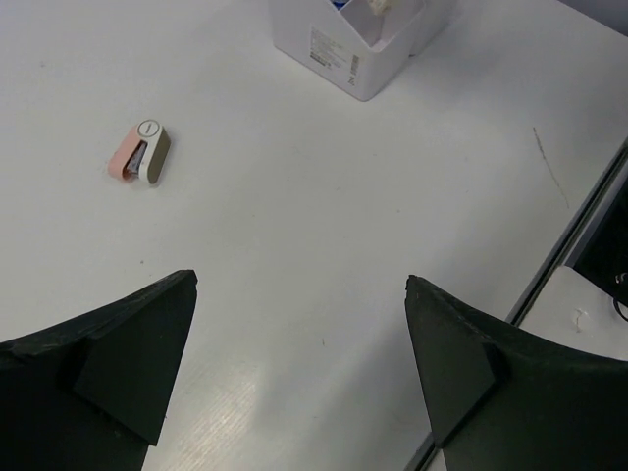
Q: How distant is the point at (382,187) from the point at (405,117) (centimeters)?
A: About 9.5cm, straight-line.
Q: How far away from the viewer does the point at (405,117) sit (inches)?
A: About 16.6in.
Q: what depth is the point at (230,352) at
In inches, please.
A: 12.6in, roughly.
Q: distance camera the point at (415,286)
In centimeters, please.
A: Roughly 13.4cm from the viewpoint.
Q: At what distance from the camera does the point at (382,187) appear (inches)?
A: It's roughly 15.2in from the lens.
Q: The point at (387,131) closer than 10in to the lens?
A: No.
